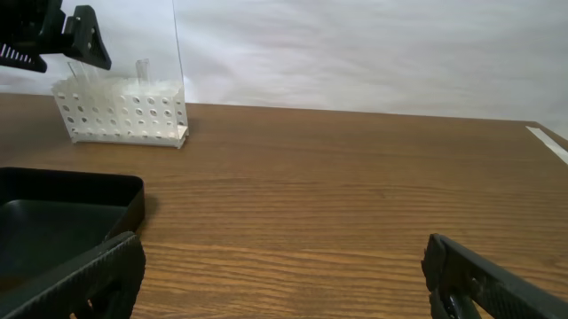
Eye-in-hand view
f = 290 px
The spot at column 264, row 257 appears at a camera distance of 0.30 m.
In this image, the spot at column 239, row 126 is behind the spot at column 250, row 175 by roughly 0.13 m.
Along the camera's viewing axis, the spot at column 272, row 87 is 0.61 m out.
